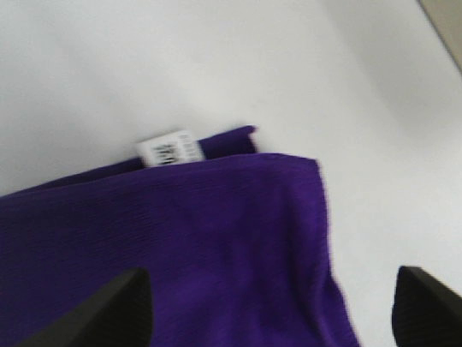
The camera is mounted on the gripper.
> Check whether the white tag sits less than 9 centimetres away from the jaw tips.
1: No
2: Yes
1
